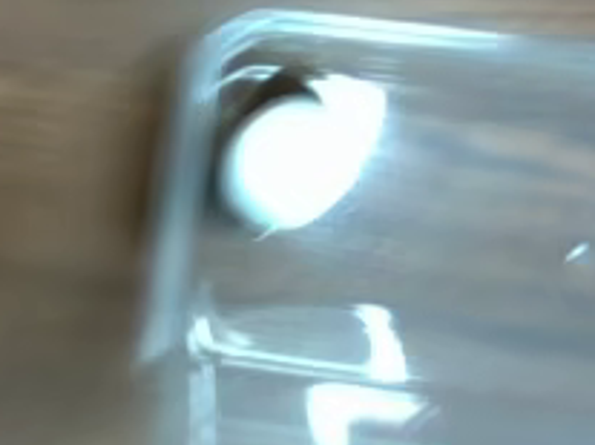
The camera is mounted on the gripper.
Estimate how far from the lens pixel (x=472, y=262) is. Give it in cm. 36.6 cm
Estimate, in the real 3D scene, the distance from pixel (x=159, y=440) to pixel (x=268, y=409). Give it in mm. 44 mm
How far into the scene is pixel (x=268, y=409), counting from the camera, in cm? 36.1 cm
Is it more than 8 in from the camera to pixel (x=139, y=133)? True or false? True
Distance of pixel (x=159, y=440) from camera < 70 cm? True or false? True
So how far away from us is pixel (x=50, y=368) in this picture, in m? 0.346 m
